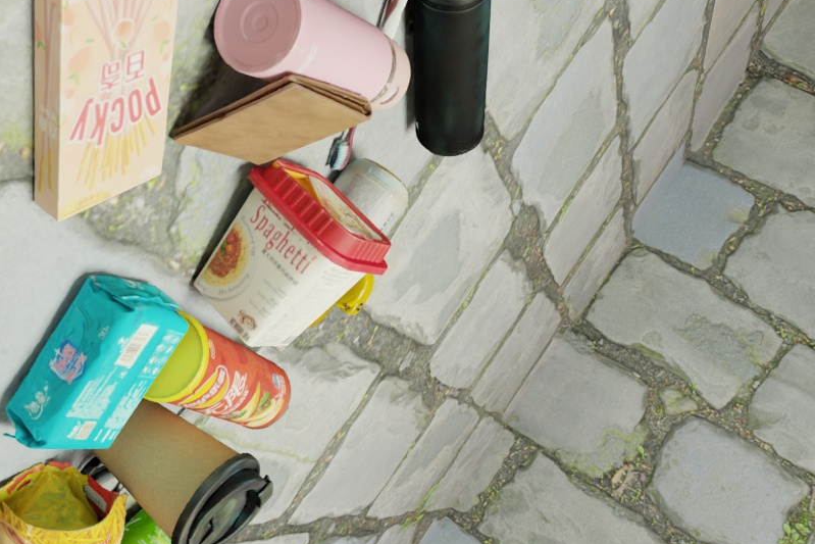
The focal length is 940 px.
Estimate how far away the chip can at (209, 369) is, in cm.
79.9
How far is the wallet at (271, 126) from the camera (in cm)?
65.1
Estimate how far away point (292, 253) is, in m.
0.697
